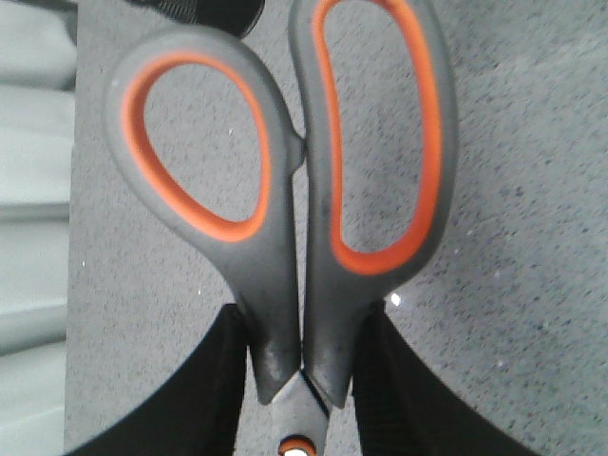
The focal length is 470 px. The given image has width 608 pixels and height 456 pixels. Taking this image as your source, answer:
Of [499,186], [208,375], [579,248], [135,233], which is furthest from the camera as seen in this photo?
[135,233]

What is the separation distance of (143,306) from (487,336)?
0.32 meters

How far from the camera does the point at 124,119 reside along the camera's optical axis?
90mm

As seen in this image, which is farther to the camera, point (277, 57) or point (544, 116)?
point (277, 57)

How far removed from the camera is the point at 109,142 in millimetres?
93

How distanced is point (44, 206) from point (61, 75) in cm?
16.2

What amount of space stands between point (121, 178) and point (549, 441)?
1.440 ft

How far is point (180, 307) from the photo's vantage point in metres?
0.45

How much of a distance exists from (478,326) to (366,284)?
0.811ft

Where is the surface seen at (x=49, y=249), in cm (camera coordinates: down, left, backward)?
(4.5, 28.2, -52.3)

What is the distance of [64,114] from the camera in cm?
54.1

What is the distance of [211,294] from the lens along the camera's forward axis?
1.405 ft

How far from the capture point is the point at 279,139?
9.4 cm

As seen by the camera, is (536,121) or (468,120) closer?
(536,121)

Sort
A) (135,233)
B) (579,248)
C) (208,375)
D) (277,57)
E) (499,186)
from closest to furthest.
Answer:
1. (208,375)
2. (579,248)
3. (499,186)
4. (277,57)
5. (135,233)

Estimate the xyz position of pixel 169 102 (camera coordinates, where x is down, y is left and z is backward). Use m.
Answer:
(-0.107, 0.135, -0.471)

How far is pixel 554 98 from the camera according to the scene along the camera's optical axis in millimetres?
301

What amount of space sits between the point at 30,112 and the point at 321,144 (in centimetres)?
51.2

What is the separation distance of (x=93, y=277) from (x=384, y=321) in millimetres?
477

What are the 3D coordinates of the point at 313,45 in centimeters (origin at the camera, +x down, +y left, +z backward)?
(-3.3, -0.2, -9.4)

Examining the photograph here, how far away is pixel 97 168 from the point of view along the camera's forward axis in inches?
20.37

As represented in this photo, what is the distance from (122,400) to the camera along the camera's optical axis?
0.48 meters
